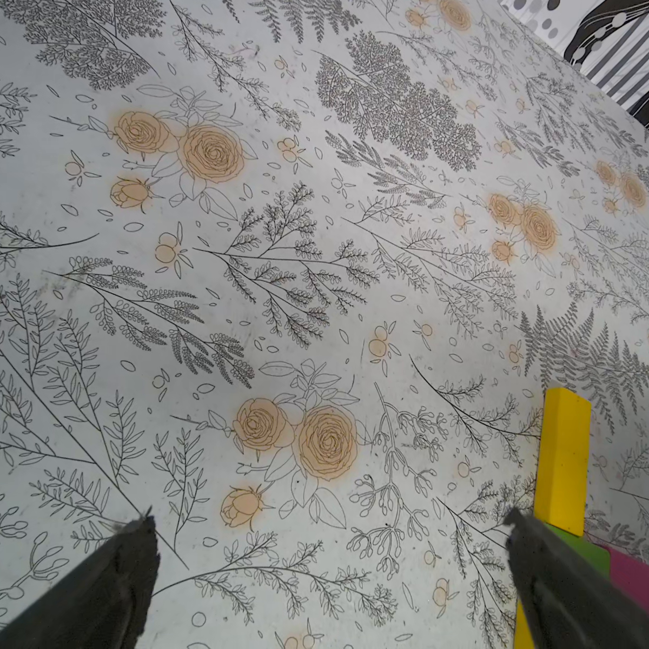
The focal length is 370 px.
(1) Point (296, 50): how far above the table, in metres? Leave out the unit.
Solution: 0.000
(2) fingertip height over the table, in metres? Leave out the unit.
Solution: 0.107
